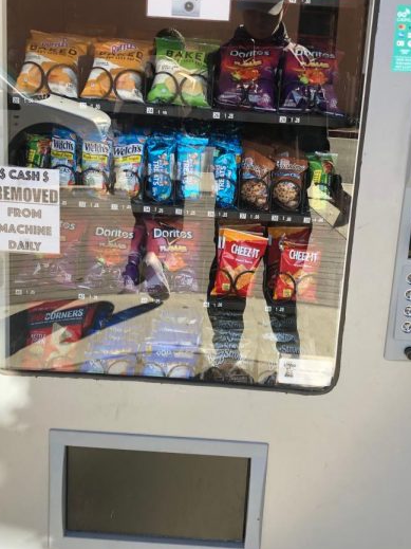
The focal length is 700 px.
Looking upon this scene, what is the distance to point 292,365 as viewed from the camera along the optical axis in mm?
1679

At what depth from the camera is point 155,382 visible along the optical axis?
5.32 feet

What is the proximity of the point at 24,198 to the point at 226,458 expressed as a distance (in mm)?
765

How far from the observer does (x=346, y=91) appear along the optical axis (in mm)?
1639

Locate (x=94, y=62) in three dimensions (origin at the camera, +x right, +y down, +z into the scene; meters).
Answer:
(-0.27, -0.51, 1.69)

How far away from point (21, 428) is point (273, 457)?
60 centimetres

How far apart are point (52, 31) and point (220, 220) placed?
626 millimetres

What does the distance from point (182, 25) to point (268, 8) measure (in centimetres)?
23

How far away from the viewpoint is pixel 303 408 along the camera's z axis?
1.62 meters

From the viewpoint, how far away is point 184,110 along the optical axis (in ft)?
5.17

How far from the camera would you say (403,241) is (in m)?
1.50

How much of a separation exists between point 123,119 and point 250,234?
44 centimetres

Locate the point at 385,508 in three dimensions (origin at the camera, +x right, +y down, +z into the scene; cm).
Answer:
(43, 56, 167)

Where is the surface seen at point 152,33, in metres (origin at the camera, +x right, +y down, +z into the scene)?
(-0.13, -0.59, 1.70)

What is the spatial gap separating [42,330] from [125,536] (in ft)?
1.81

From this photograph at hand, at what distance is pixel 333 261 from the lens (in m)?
1.63

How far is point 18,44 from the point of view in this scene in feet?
5.46

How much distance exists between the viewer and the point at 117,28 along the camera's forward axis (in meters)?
1.71
